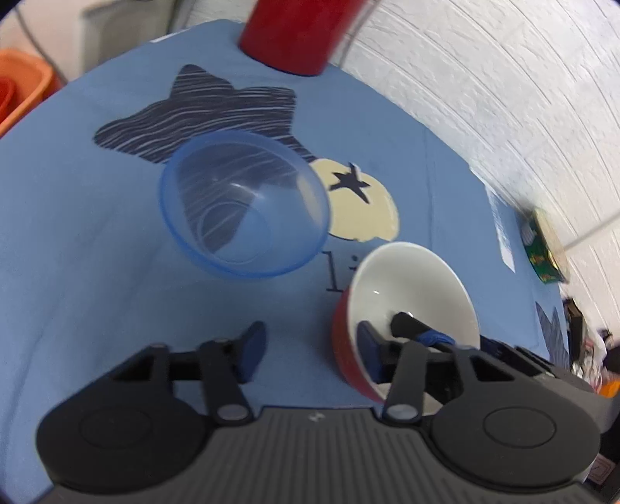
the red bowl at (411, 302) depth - 8in
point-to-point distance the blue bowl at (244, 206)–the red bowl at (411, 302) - 6in
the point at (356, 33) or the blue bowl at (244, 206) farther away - The point at (356, 33)
